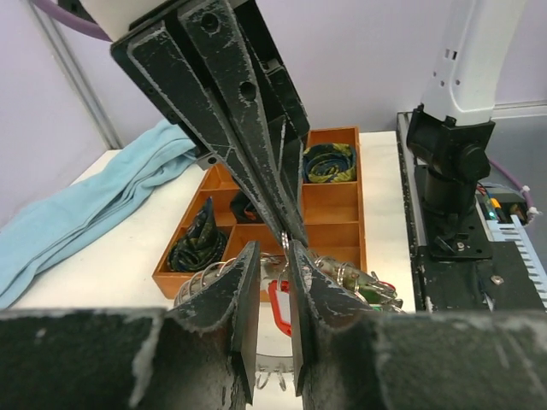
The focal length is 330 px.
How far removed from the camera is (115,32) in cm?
14.4

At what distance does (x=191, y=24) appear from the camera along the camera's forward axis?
5.40 inches

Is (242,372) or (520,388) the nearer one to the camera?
(520,388)

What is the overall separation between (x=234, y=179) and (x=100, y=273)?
0.434 m

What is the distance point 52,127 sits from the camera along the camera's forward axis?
73.4 cm

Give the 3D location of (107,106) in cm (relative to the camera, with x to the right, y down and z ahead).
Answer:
(-43.2, -24.7, 83.3)

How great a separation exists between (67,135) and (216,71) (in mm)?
784

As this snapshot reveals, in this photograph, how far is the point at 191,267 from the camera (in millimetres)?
402

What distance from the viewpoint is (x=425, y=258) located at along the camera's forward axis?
41.1 cm

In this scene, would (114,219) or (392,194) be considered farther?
(114,219)

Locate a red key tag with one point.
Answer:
(280, 306)

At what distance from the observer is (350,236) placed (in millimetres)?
430

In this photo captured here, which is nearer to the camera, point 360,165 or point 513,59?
point 360,165

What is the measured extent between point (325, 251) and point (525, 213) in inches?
10.60

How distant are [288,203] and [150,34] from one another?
0.096 meters

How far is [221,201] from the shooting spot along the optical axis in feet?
1.750

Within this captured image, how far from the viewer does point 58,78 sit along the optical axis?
2.459 feet

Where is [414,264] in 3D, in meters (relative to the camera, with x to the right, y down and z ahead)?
(0.170, 0.075, 0.418)
